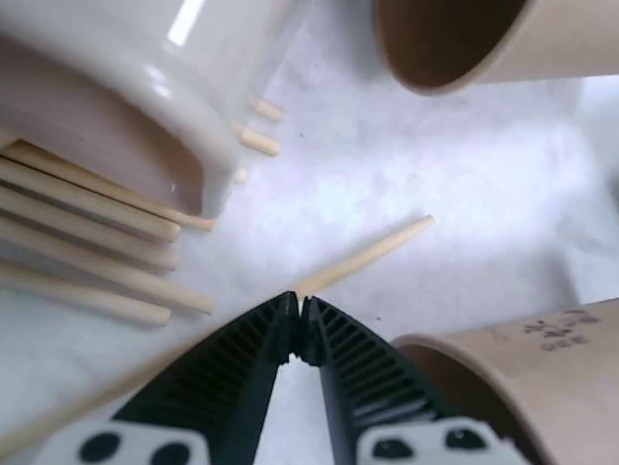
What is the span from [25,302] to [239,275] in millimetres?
61

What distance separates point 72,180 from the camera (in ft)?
0.409

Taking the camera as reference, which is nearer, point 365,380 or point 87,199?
point 365,380

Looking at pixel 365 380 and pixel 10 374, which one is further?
pixel 10 374

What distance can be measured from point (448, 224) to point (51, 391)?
0.139m

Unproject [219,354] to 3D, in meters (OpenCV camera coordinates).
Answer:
(-0.020, 0.028, 0.101)

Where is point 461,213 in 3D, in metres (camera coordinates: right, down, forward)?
(0.056, -0.007, 0.167)

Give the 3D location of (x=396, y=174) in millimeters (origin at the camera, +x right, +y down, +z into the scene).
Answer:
(31, -21, 160)

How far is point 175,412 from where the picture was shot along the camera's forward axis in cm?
8.5

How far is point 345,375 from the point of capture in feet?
0.314

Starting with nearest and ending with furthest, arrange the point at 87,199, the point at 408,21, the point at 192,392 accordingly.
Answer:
1. the point at 192,392
2. the point at 87,199
3. the point at 408,21

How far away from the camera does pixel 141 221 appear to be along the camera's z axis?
129mm

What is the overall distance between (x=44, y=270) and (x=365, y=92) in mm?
117

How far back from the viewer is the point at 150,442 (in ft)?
0.244

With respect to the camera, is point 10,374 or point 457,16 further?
point 457,16

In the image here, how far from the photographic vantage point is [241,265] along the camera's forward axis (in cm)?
14.5

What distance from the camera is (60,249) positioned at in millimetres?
126

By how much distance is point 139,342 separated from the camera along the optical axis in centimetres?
13.5

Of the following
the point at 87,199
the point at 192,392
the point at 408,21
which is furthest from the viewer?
the point at 408,21

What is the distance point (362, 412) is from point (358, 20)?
12.8cm

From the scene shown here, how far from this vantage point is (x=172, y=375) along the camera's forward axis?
95mm

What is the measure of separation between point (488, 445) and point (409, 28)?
0.131 metres
